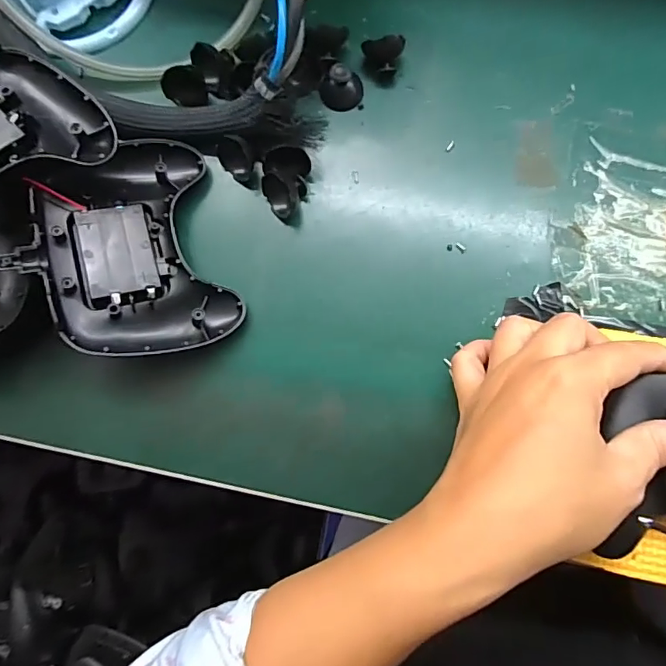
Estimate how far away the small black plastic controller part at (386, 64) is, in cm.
30.1
